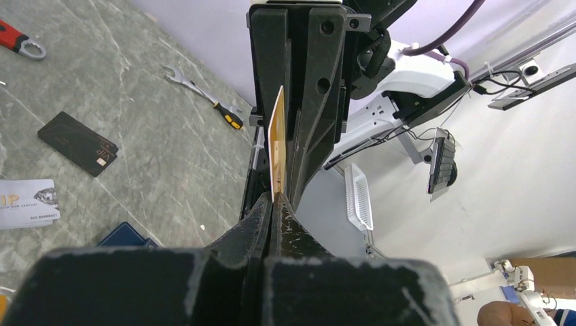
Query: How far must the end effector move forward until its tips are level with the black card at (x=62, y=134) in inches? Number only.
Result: 8.1
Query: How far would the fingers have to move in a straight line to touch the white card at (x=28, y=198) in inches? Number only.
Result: 14.0
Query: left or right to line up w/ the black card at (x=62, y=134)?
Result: left
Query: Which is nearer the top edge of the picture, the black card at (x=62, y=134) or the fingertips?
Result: the black card at (x=62, y=134)
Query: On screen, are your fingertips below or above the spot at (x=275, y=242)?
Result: above
